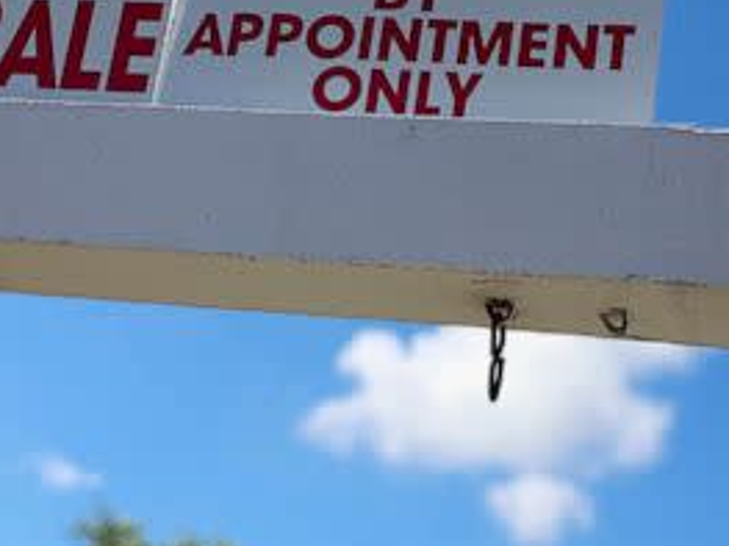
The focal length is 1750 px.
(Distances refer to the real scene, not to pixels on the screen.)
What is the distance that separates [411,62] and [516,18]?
1.03 feet

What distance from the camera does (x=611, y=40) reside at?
479cm

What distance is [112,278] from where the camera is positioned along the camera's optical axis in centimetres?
482

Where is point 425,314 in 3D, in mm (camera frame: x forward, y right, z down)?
(4856, 167, 114)

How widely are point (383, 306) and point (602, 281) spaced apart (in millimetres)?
677

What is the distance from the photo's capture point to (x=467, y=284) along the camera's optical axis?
453 cm

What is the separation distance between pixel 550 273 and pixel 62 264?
1.31m

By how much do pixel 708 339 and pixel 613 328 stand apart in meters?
0.25

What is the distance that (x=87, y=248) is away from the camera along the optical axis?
14.9ft

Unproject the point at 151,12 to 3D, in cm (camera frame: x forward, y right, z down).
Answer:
(491, -60, -74)

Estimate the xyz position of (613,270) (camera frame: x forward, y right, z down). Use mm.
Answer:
(4391, 616, -8)

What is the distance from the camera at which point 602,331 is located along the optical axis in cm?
483

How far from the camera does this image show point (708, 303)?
450 cm

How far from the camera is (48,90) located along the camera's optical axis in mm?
4826

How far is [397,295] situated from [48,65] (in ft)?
3.86

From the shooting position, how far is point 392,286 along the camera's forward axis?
15.1ft

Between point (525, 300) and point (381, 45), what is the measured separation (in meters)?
0.83

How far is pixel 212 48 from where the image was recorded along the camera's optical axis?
4870 millimetres
